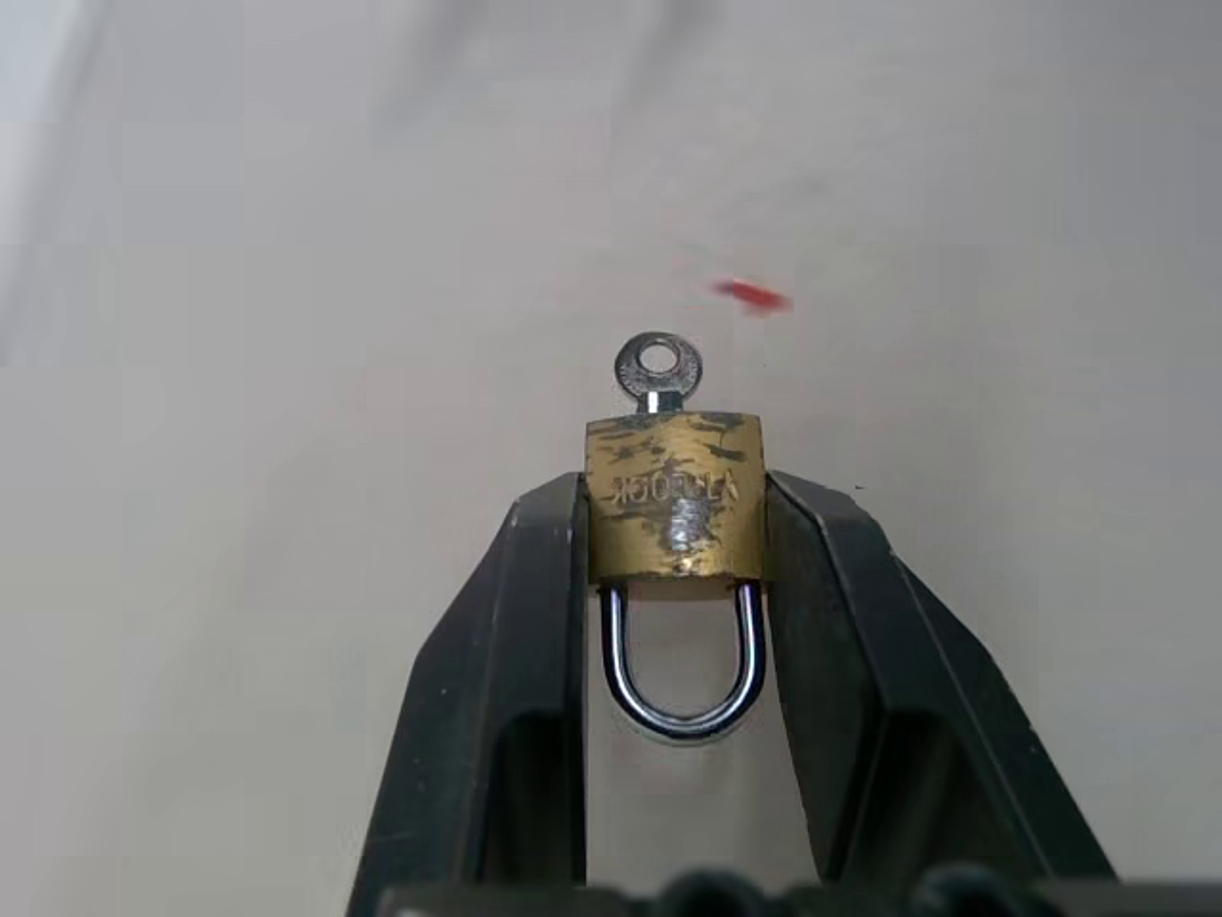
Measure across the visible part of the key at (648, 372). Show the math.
Physical size: about 1.3 cm
Endpoints: (615, 372), (701, 372)
Apparent size = 701 - 615 = 86 px
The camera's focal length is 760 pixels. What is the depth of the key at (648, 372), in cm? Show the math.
Distance from the camera = focal length * physical size / apparent size = 760 * 1.3 / 86 = 11.5 cm
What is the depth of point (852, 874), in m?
0.07
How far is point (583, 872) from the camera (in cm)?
7.1
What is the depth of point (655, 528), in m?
0.09
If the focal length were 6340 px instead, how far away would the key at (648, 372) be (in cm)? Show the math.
Distance from the camera = focal length * physical size / apparent size = 6340 * 1.3 / 86 = 95.8 cm
